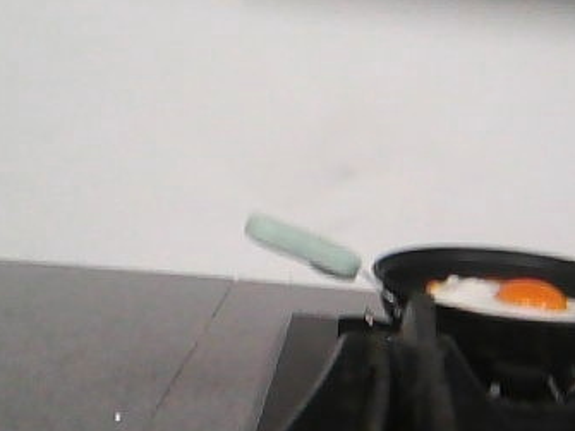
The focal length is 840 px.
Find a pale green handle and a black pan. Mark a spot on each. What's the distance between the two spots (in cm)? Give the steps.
Pale green handle: pixel (287, 239), depth ≈ 42.8 cm
Black pan: pixel (484, 335), depth ≈ 41.9 cm
Difference across the image ≈ 11.0 cm
Depth difference = 42.8 − 41.9 = 0.9 cm
Distance = √(difference across the image² + depth difference²) = √(11.0² + 0.9²) = 11.0 cm
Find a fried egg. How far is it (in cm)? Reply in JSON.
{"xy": [527, 299], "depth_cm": 49.1}
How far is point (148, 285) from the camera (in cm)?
72.0
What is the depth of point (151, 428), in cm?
46.2
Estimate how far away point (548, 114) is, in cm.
74.0
